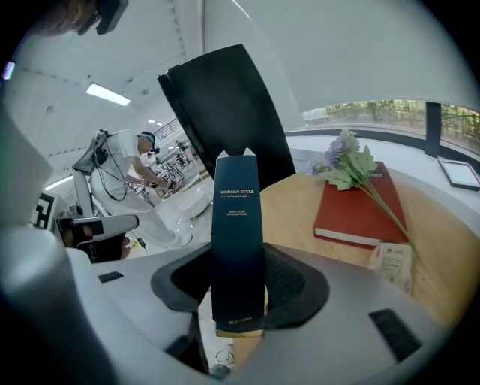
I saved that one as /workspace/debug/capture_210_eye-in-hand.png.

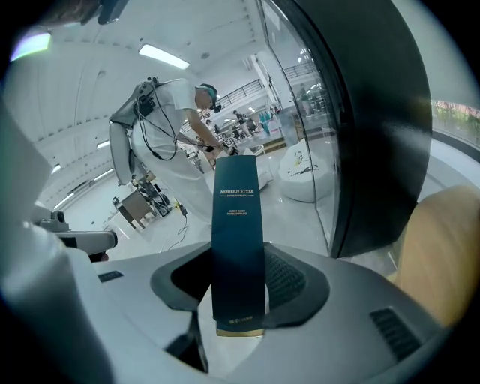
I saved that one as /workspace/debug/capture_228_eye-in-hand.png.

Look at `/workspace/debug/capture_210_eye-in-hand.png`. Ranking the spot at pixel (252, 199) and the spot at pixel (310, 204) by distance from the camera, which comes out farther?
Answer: The spot at pixel (310, 204).
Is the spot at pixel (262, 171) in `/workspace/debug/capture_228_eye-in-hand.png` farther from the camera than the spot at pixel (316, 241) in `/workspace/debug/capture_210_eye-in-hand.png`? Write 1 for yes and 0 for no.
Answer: 1
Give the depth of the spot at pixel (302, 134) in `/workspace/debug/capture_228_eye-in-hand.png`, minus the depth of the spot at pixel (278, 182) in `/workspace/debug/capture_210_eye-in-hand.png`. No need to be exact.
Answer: 1307 mm.
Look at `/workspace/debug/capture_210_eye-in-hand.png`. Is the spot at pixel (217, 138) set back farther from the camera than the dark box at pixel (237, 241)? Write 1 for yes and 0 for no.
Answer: 1
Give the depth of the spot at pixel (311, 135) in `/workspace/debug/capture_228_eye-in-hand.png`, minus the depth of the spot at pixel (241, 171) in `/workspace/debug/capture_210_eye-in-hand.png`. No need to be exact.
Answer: 276 mm.
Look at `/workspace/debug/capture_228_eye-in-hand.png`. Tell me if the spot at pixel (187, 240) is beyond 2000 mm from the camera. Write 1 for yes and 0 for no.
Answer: 0
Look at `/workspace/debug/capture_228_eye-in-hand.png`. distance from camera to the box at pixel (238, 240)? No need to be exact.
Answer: About 95 mm.
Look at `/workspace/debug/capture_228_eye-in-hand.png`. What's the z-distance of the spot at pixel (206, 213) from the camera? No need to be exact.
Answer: About 913 mm.
